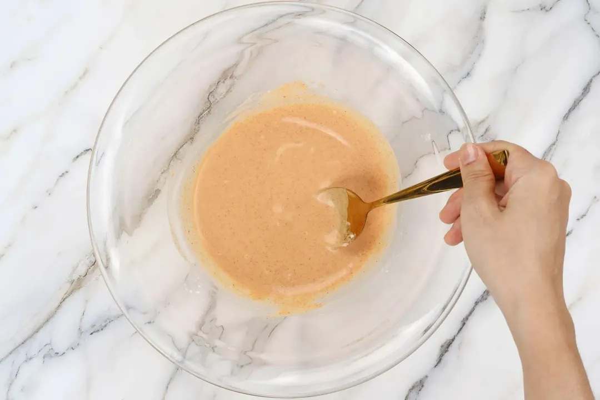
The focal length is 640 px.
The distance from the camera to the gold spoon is forty-nine centimetres.
